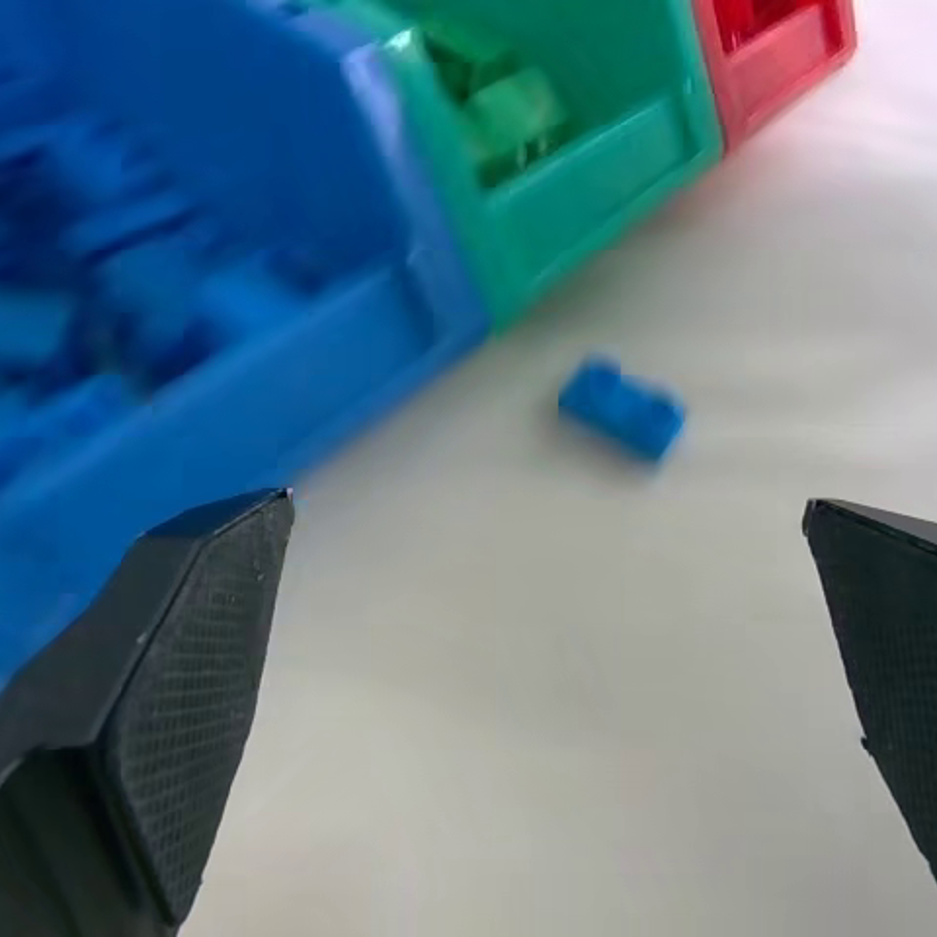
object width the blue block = 15 millimetres.
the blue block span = 29 millimetres.
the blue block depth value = 192 millimetres.
